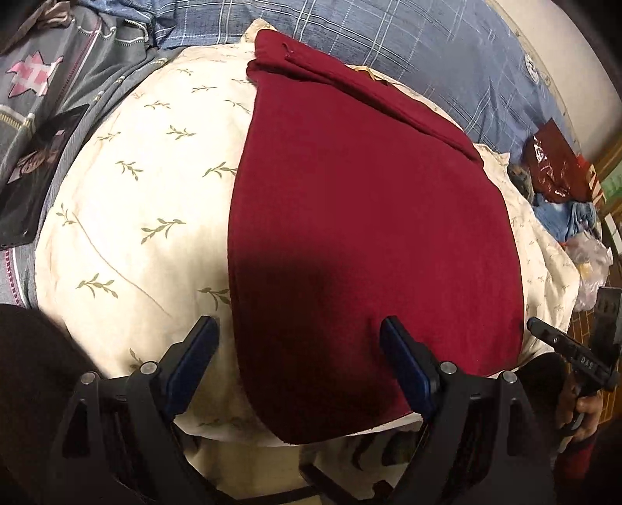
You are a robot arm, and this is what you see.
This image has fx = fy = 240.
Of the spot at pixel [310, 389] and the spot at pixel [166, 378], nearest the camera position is the spot at pixel [166, 378].
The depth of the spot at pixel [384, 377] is 11.4 cm.
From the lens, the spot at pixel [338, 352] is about 11.4 cm away.
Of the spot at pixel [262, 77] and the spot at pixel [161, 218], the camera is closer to the spot at pixel [161, 218].
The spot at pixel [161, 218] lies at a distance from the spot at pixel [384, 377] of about 15.2 cm.
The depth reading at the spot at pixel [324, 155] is 17.0 cm.
